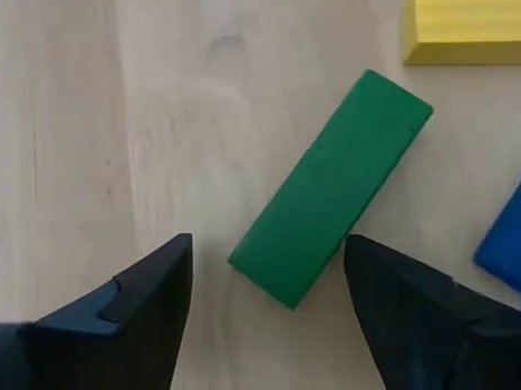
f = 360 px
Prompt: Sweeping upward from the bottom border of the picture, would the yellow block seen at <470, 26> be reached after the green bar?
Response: yes

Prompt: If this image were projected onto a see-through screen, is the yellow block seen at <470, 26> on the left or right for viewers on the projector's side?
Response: right

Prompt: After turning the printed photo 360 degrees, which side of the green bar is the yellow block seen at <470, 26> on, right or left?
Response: right

